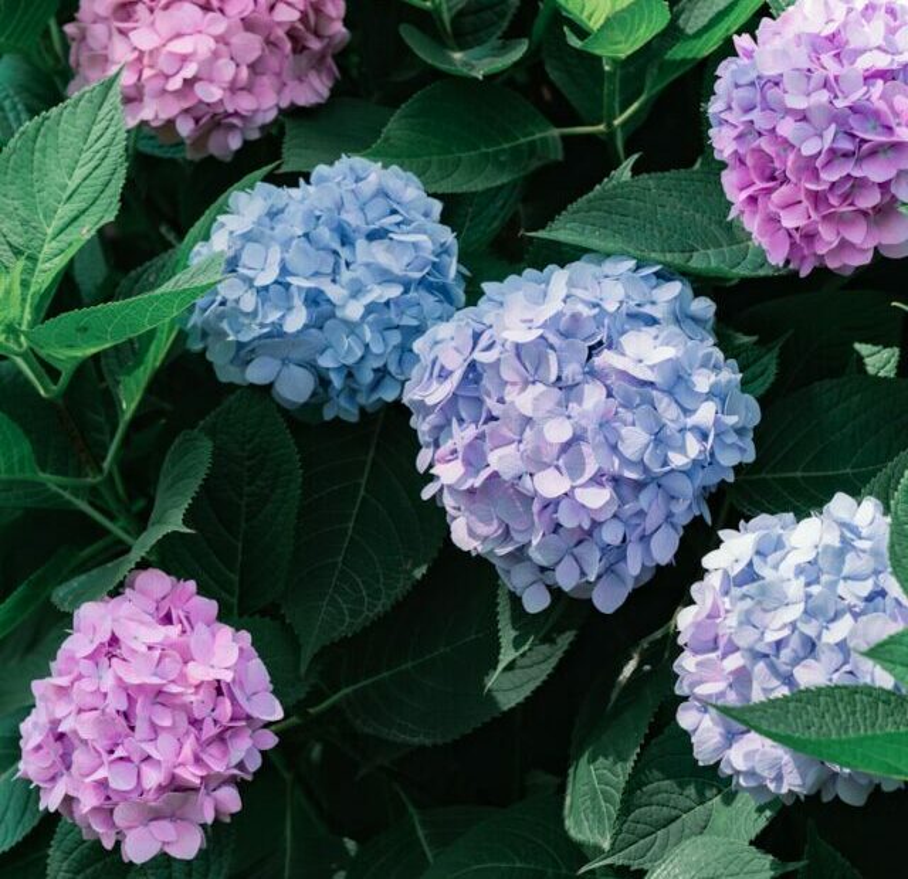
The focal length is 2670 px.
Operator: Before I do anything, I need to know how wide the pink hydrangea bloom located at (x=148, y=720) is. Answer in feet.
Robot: 0.5
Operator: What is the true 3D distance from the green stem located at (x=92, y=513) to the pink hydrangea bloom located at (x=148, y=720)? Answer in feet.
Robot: 0.6
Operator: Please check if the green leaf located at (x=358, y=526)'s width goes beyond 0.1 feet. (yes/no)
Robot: Yes
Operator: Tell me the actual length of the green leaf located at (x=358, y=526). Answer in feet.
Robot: 0.5
